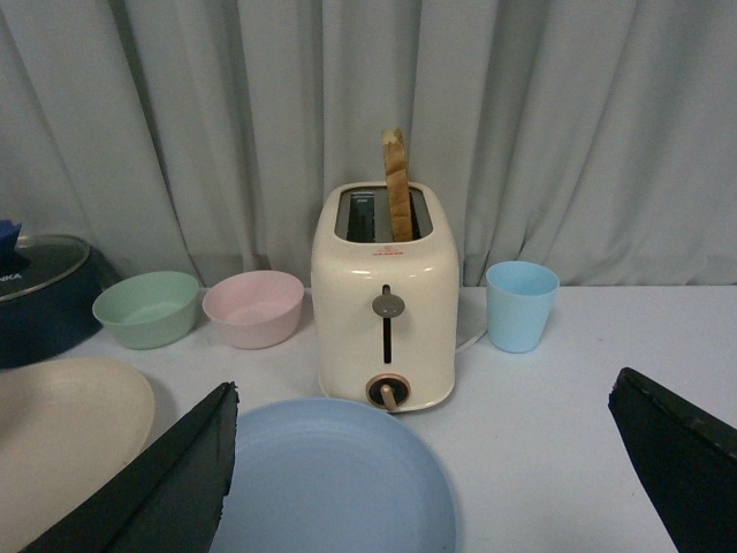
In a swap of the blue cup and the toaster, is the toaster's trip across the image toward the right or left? right
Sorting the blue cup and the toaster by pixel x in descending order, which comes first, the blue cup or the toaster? the blue cup
